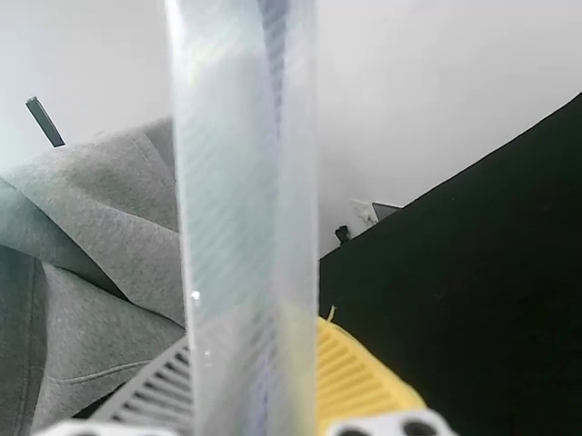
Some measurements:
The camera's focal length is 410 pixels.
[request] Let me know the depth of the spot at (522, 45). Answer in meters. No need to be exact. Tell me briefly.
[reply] The estimated depth of the spot at (522, 45) from the camera is 0.72 meters.
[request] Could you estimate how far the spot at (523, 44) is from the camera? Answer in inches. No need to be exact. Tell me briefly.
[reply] From the viewpoint of this photo, the spot at (523, 44) is 28 inches away.
